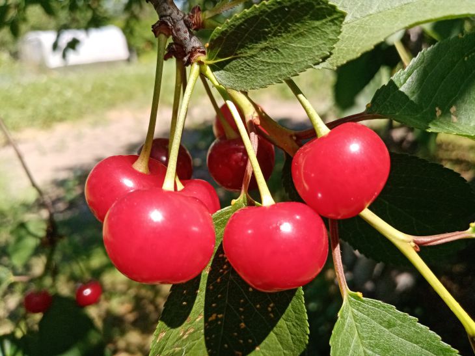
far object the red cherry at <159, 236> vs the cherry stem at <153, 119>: cherry stem
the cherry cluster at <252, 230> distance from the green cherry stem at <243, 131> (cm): 2
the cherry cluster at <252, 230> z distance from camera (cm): 13
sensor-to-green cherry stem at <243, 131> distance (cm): 14
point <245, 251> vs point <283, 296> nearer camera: point <245, 251>
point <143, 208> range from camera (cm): 13
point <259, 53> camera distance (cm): 14
